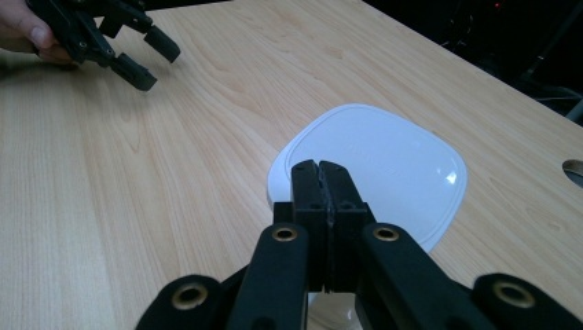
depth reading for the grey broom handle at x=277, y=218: Not in view.
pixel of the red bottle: Can't see any red bottle.
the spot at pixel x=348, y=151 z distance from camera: 167 mm.
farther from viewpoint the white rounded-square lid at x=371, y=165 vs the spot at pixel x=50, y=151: The spot at pixel x=50, y=151.
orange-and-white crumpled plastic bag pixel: Not found.
